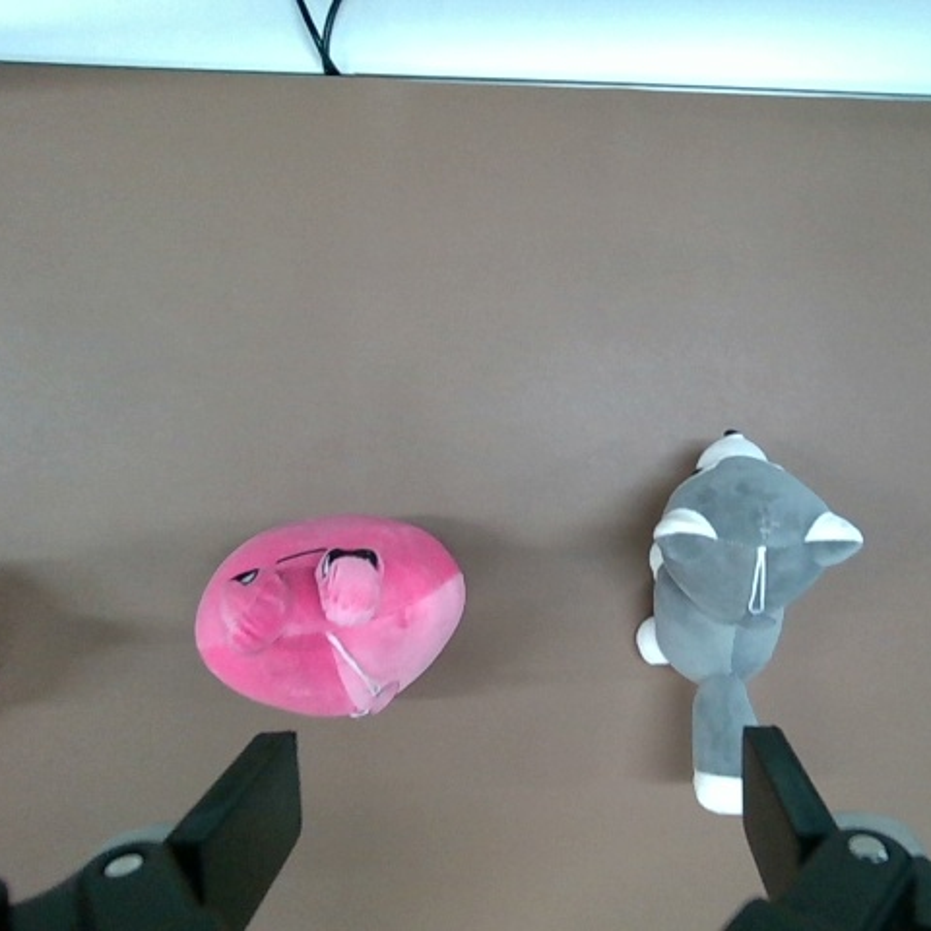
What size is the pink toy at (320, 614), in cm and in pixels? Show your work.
True span: about 17.7 cm
Edge pixels: (199, 609), (458, 620)
Span in the image = sqrt((458 - 199)^2 + (620 - 609)^2) = 259 px
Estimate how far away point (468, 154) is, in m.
0.630
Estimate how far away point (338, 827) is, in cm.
63.4
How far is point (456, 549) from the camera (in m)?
0.634
